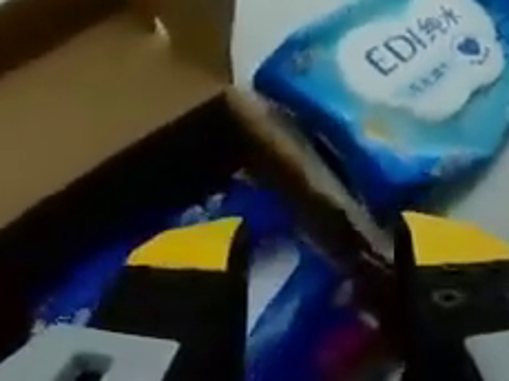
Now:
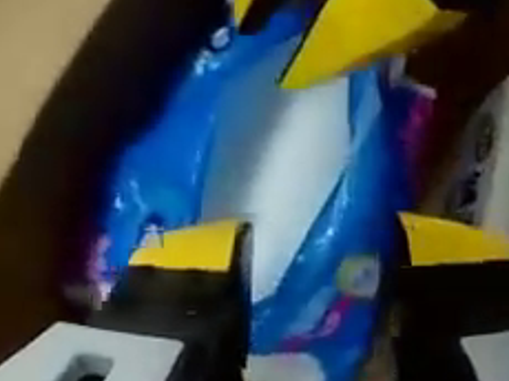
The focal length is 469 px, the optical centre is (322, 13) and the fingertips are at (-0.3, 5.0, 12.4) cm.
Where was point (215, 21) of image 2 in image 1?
[218, 186]
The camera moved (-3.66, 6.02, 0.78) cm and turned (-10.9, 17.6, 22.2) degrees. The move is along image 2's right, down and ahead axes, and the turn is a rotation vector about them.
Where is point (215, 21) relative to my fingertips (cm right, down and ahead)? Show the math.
In image 1: (218, 186)
Lens distortion: too large to triangulate
Estimated depth ≈ 16.7 cm
Right of the camera = (x - centre x) × depth / focal length = (215 - 322) × 16.7 / 469 = -3.8 cm
Down from the camera = (y - centre y) × depth / focal length = (21 - 13) × 16.7 / 469 = 0.3 cm
From the fingertips = (right, down, depth) - fingertips = (-3.8, 0.3, 16.7) - (-0.3, 5.0, 12.4) = (-3.5, -4.7, 4.3) cm
Between the fingers? no
